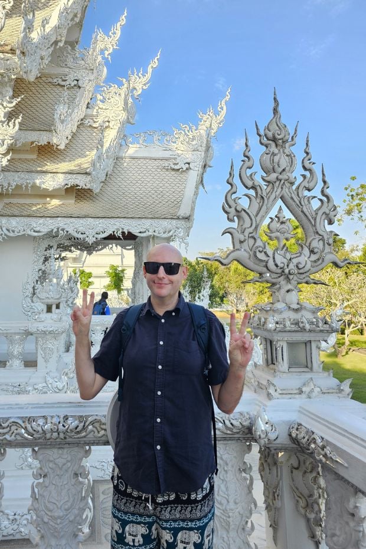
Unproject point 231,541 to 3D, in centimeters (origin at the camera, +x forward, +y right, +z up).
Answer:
(145, 19, -105)

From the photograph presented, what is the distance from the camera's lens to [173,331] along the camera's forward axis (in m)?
1.18

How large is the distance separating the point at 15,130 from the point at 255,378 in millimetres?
6441

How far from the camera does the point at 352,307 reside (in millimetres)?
12000

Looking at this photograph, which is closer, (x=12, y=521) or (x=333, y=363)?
(x=12, y=521)

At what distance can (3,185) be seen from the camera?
7.06m

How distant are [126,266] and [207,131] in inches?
629

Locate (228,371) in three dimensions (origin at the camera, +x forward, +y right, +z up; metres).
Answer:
(1.15, 0.14, -0.30)

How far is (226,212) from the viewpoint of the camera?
165 centimetres

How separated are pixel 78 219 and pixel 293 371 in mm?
6632

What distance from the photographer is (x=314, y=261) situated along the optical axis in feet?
5.28

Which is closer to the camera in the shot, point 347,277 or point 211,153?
point 211,153

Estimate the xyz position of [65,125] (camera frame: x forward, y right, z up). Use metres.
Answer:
(7.17, -2.28, 2.89)

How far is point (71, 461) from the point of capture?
148 cm

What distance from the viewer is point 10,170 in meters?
7.34

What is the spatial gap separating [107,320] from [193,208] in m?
3.38

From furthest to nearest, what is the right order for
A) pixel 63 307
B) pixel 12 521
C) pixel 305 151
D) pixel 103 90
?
pixel 103 90
pixel 63 307
pixel 12 521
pixel 305 151

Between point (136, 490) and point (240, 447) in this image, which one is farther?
point (240, 447)

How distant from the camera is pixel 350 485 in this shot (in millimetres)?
1111

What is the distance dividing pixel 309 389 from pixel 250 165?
1.02m

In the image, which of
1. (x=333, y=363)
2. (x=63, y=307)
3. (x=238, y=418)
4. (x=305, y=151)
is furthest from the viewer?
(x=333, y=363)

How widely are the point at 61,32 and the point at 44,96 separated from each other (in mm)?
1364

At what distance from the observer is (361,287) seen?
1206cm
